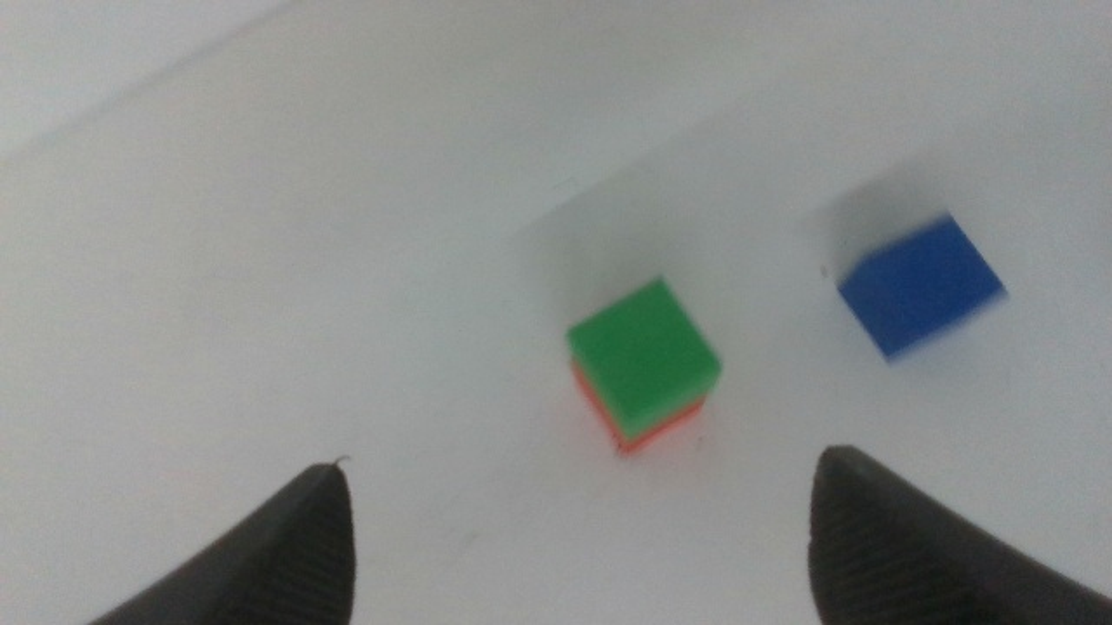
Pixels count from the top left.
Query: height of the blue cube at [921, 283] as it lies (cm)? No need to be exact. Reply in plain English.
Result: It stands 5 centimetres high.
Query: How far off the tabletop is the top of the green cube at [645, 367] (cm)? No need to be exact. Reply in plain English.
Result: Its top is 11 centimetres up.
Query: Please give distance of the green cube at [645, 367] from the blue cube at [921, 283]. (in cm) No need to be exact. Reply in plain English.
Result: Around 16 centimetres, point to point.
